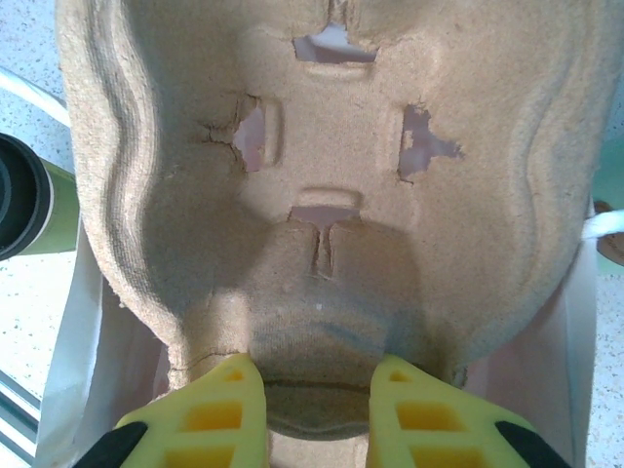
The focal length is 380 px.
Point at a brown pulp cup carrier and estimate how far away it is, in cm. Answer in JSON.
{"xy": [332, 146], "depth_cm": 11.6}
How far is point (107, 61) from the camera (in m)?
0.072
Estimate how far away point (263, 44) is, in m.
0.103
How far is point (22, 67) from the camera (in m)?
0.378
